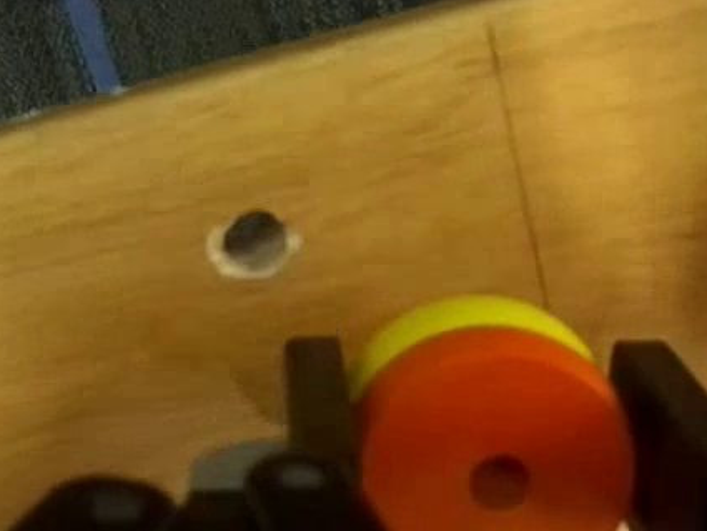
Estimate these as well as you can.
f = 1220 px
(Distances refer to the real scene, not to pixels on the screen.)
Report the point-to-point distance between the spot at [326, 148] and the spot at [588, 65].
0.039 m
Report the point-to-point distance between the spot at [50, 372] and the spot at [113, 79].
0.869 m
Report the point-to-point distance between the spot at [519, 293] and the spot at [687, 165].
0.031 m
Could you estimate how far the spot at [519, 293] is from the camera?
0.183 m
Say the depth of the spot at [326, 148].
0.172 m
